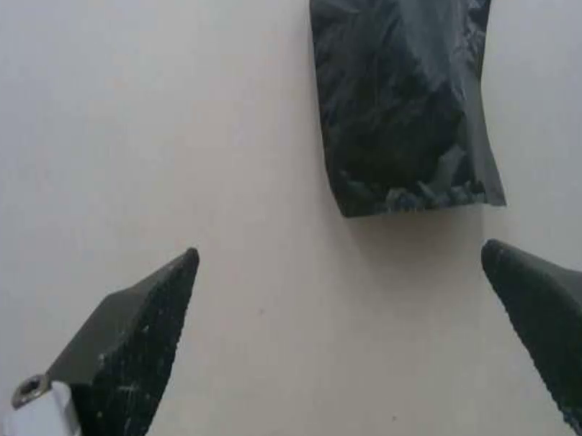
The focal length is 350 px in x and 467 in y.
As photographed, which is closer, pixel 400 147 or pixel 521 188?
pixel 400 147

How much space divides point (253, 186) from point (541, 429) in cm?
57.2

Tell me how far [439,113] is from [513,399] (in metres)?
0.405

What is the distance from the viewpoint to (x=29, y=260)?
0.472 metres

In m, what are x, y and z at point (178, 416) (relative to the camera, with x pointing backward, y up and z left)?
(-0.558, -0.236, 0.175)

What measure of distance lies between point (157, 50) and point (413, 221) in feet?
1.304

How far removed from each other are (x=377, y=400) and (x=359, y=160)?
0.304 m

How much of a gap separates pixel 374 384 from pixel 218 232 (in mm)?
308

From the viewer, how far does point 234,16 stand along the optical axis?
0.442 metres

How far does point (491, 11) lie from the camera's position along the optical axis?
489 mm

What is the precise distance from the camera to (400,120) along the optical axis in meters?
0.428

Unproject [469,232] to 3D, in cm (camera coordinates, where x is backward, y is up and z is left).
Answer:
(-53.3, -1.8, -28.2)

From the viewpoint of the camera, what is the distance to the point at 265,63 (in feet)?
1.498

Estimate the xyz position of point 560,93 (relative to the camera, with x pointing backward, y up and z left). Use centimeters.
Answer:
(-50.6, 14.2, -40.9)

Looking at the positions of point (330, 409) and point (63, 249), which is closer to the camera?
point (63, 249)

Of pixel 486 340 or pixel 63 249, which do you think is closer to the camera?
pixel 63 249

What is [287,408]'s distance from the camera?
0.560 m

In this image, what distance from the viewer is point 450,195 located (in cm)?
42.5

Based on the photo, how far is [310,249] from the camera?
0.529m

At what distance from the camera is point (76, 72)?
1.424 ft

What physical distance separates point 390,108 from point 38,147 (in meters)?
0.434
